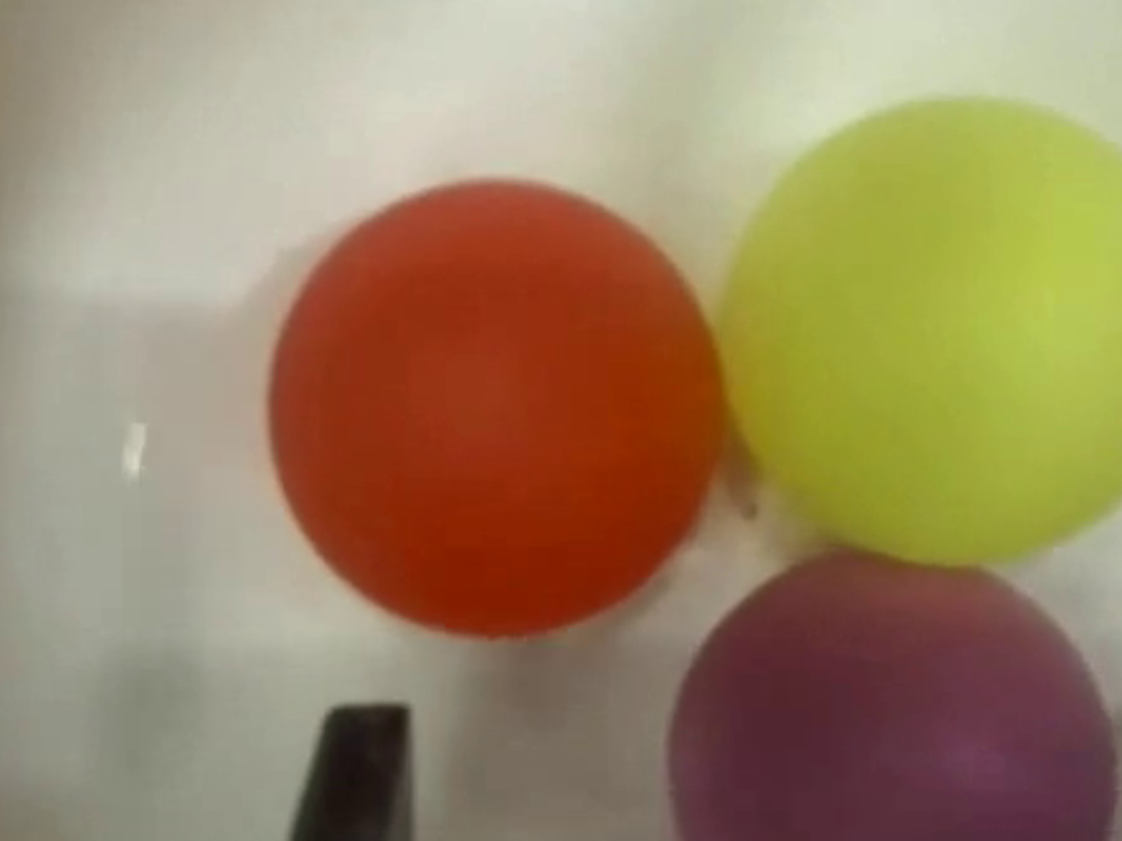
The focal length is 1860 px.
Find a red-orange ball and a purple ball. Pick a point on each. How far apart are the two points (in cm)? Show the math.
Red-orange ball: at (497, 421), depth ≈ 14.7 cm
Purple ball: at (892, 725), depth ≈ 15.0 cm
Difference in the image plane ≈ 4.0 cm
Depth difference = 15.0 − 14.7 = 0.3 cm
Total distance = √(difference in the image plane² + depth difference²) = √(4.0² + 0.3²) = 4.0 cm
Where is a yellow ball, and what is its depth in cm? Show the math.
Pixel: (961, 307)
Opposite edges: (856, 123), (1062, 535)
Size in pixels = √((1062 − 856)² + (535 − 123)²) = 461 px
Physical size ≈ 3.7 cm
Depth = focal length × physical size ÷ size in pixels = 1860 × 3.7 ÷ 461 = 14.9 cm
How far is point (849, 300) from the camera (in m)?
0.144
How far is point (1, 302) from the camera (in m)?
0.164
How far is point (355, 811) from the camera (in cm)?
13.7
